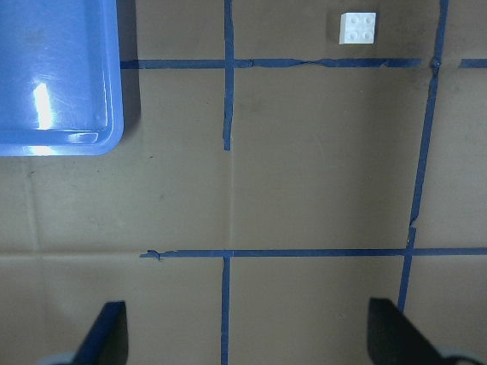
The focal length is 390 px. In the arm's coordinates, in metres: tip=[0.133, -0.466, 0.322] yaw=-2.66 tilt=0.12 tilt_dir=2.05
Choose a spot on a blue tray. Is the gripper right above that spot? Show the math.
Blue tray: at (31, 76)
Spot straight below the gripper: (226, 157)
Offset right in the picture ≈ -0.224 m
Offset up in the picture ≈ 0.100 m
Picture right, in the arm's axes = (cos(yaw), sin(yaw)) = (cos(-2.66), sin(-2.66)) = (-0.886, -0.463)
Picture up, in the arm's axes = (-sin(yaw), cos(yaw)) = (0.463, -0.886)
Move = offset right × picture right + offset up × picture up = -0.224 × (-0.886, -0.463) + 0.100 × (0.463, -0.886) = (0.245, 0.015) m
New position = tip + move = (0.133, -0.466) + (0.245, 0.015) = (0.378, -0.451) m
Distance to move = √(0.245² + 0.015²) = 0.245 m
Lined up (within 0.02 m)? 0.245 ≥ 0.02, so no
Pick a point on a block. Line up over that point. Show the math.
Block: at (356, 24)
Spot straight below the gripper: (226, 157)
Offset right in the picture ≈ 0.141 m
Offset up in the picture ≈ 0.150 m
Picture right, in the arm's axes = (cos(yaw), sin(yaw)) = (cos(-2.66), sin(-2.66)) = (-0.886, -0.463)
Picture up, in the arm's axes = (-sin(yaw), cos(yaw)) = (0.463, -0.886)
Move = offset right × picture right + offset up × picture up = 0.141 × (-0.886, -0.463) + 0.150 × (0.463, -0.886) = (-0.055, -0.198) m
New position = tip + move = (0.133, -0.466) + (-0.055, -0.198) = (0.078, -0.664) m
Distance to move = √((-0.055)² + (-0.198)²) = 0.205 m
Lined up before the move (within 0.02 m)? 0.205 ≥ 0.02, so no
